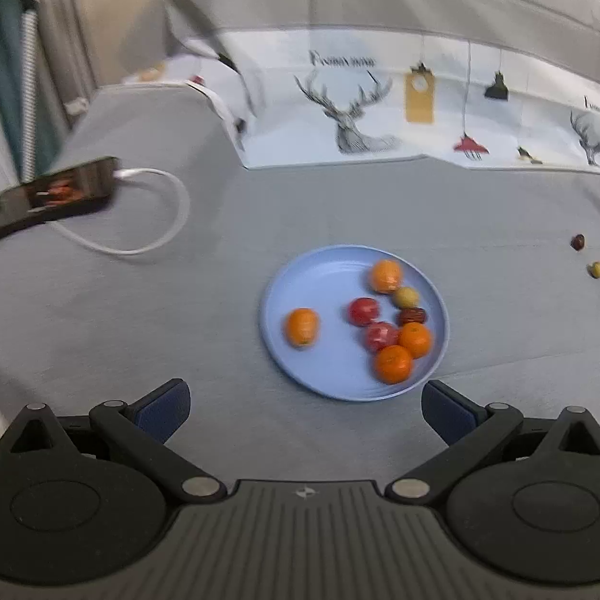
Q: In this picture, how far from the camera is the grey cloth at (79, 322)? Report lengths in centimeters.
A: That's 23.1 cm.
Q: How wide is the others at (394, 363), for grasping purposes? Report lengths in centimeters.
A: Somewhere near 3.8 cm.
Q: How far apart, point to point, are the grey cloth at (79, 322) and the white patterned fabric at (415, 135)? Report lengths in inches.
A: Around 25.0 in.
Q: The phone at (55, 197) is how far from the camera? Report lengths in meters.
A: Roughly 0.262 m from the viewpoint.
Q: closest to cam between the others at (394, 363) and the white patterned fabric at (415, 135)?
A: The others sits closer.
